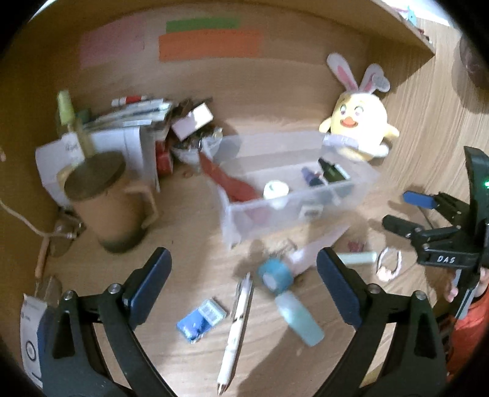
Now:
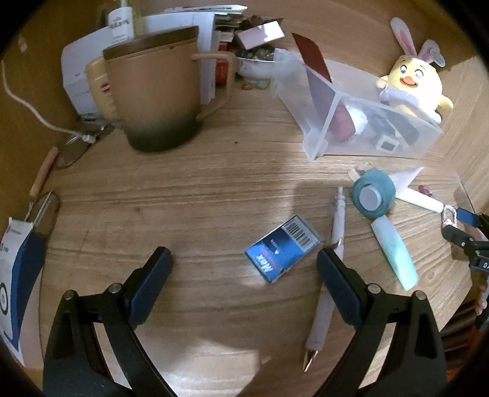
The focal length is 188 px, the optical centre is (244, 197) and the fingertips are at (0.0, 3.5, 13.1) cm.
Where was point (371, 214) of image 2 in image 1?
[273, 291]
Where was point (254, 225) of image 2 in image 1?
[182, 307]
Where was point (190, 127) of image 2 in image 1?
[139, 233]
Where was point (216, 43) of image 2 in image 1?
[152, 144]
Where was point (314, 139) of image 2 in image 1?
[226, 236]
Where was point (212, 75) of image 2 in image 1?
[154, 174]
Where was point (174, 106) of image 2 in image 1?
[121, 228]
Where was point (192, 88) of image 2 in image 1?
[132, 208]
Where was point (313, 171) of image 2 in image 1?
[229, 260]
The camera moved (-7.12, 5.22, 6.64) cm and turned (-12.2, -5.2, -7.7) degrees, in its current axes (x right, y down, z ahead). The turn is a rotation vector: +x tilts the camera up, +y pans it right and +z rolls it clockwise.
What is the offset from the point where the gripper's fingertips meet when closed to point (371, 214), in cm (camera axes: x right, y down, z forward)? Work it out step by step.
Same point in image 1: (273, 291)
Lens distortion: too large to triangulate
Depth by eye ≈ 13.6 cm
Right of the camera ≈ 11.0 cm
Down from the camera ≈ 1.4 cm
From the fingertips = (right, down, depth) − fingertips = (11.0, 1.4, 13.6) − (0.0, 3.5, 13.1) = (11.0, -2.1, 0.5) cm
If I closed now, would that point be between the fingertips? no
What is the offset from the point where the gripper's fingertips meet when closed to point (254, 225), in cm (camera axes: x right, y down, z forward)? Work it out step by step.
Same point in image 1: (182, 307)
Lens distortion: too large to triangulate
Depth by eye ≈ 13.5 cm
Right of the camera = (x − centre x) × depth / focal length = (254 − 244) × 13.5 / 188 = 0.7 cm
Down from the camera = (y − centre y) × depth / focal length = (225 − 197) × 13.5 / 188 = 2.0 cm
From the fingertips = (right, down, depth) − fingertips = (0.7, 2.0, 13.5) − (0.0, 3.5, 13.1) = (0.7, -1.5, 0.4) cm
If I closed now, would that point be between the fingertips? maybe
